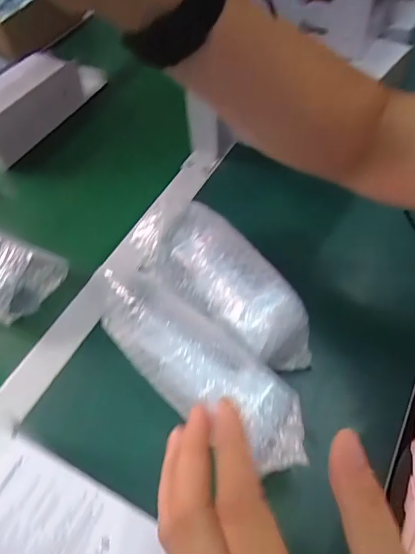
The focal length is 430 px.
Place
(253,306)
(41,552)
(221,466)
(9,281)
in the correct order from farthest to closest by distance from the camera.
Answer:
(9,281), (253,306), (41,552), (221,466)

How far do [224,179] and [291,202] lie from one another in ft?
0.300

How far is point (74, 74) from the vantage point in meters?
0.607

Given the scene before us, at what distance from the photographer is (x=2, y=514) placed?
0.279 metres

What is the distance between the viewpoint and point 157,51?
0.865 feet

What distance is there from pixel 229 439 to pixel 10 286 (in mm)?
309

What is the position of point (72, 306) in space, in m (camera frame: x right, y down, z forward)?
(-0.140, 0.031, 0.448)

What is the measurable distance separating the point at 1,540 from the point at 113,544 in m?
0.071

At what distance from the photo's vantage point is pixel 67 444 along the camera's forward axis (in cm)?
37.2

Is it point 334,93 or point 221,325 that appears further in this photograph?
point 221,325

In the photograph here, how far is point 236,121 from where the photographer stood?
12.51 inches

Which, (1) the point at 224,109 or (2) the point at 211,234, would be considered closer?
(1) the point at 224,109

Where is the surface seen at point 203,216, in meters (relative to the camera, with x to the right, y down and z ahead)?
(-0.004, -0.062, 0.438)

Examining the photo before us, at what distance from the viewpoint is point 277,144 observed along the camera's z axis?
33.7 cm

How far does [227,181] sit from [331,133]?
0.780ft

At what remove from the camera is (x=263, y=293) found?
0.365 meters

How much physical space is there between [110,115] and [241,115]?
0.463 meters

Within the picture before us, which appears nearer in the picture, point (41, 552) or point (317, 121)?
point (41, 552)

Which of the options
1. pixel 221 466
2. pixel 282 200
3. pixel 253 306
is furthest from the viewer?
pixel 282 200

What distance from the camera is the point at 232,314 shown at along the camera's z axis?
365 millimetres

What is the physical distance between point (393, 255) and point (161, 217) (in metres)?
0.256

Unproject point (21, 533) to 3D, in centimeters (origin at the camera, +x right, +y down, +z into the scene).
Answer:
(-11.7, 16.2, 27.2)

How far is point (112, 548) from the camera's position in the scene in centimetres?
26.6
